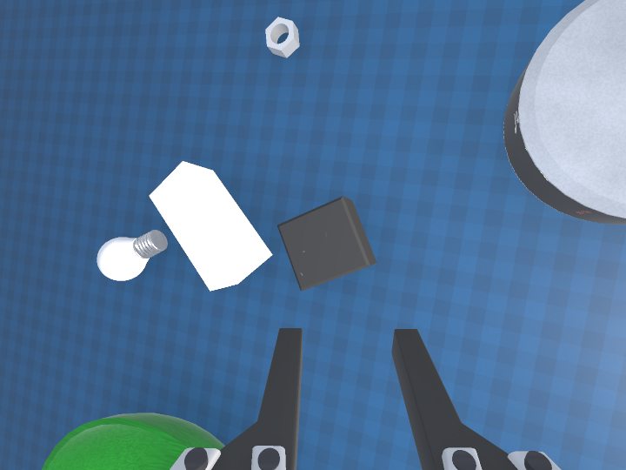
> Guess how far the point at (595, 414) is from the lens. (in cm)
14.5
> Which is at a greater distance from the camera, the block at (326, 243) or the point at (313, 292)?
point at (313, 292)
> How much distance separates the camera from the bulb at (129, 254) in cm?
19.9
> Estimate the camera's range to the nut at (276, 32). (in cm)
18.8
